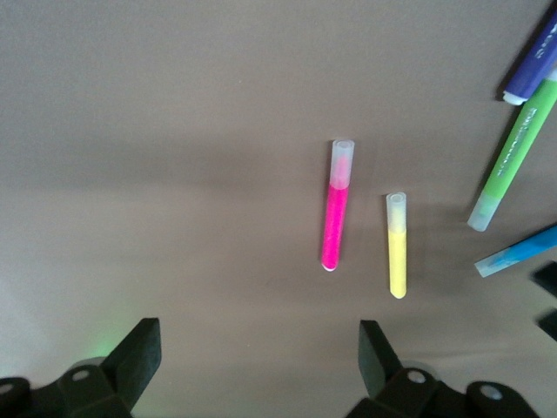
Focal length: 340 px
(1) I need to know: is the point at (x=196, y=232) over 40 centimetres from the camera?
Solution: no
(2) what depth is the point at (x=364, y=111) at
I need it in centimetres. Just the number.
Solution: 23.4
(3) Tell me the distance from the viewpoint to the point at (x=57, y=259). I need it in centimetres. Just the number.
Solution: 32.8
